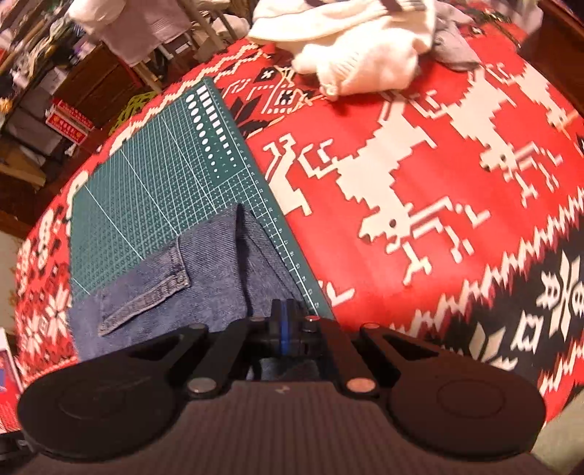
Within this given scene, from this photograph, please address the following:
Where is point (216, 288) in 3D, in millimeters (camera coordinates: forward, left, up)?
(172, 43, -31)

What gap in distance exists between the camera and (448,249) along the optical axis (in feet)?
0.506

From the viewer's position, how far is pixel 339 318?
6.59 inches

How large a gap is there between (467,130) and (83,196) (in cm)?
49.0

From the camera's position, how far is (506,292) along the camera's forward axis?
0.130 meters

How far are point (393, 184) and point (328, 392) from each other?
0.162 m

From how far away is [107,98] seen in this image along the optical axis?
52.69 inches

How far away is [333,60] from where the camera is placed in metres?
0.180

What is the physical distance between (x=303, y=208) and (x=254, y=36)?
0.198 metres

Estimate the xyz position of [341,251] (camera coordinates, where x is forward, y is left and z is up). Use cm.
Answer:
(18.1, -4.1, -0.8)

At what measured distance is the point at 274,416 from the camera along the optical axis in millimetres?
47

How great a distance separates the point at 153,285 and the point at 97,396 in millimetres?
156

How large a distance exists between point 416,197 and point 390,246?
0.135 feet

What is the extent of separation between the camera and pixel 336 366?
65 mm

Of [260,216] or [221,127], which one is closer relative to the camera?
[260,216]

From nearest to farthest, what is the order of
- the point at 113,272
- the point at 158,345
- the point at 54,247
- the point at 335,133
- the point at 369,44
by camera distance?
the point at 158,345 → the point at 369,44 → the point at 335,133 → the point at 113,272 → the point at 54,247

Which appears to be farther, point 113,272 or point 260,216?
point 113,272

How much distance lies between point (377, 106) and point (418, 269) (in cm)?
14.3

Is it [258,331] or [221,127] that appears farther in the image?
[221,127]

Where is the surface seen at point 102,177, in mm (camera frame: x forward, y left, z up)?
(330, 265, 93)

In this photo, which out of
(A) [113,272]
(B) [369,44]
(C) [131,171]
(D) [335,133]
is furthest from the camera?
(C) [131,171]

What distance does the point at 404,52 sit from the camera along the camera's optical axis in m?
0.153

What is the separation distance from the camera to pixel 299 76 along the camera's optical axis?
0.815 ft
